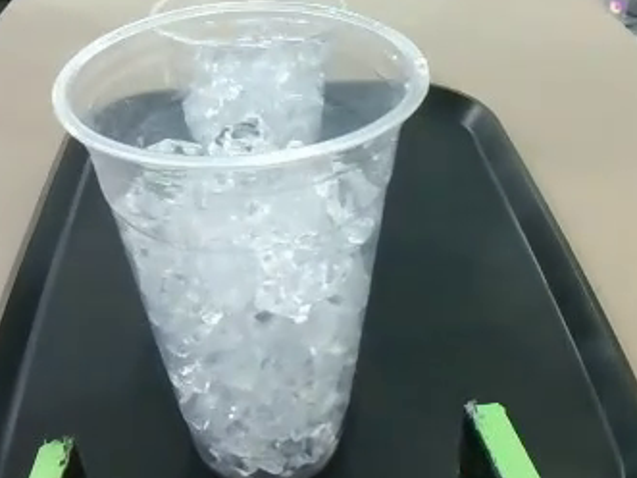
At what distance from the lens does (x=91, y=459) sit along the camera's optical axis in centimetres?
24.4

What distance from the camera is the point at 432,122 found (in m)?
0.44

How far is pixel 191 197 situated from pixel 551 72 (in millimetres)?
437

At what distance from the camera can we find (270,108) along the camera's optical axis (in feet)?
0.69

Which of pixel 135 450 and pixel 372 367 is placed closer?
pixel 135 450

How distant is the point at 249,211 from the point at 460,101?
0.32m

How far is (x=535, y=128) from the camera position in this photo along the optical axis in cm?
44.1

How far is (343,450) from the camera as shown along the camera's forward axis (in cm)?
25.3

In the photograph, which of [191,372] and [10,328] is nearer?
[191,372]

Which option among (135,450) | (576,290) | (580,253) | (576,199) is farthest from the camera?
(576,199)

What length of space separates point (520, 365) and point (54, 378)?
0.20 metres

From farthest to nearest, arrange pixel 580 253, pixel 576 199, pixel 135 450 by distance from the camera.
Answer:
pixel 576 199 → pixel 580 253 → pixel 135 450

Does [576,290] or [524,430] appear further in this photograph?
[576,290]

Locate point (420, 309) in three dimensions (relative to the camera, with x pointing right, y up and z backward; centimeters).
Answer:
(4.6, -3.2, -31.1)

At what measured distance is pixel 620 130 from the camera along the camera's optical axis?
44.3 cm

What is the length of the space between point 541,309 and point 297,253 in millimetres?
188

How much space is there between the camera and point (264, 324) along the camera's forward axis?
0.18m

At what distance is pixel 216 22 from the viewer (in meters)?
0.20

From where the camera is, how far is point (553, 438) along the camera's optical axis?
0.26 m

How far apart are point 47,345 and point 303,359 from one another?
0.15 m

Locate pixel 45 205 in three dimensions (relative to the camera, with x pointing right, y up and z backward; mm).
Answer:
(-141, 18, -340)

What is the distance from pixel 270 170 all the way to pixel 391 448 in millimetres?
153

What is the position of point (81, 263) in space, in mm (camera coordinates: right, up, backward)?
(-116, -12, -329)
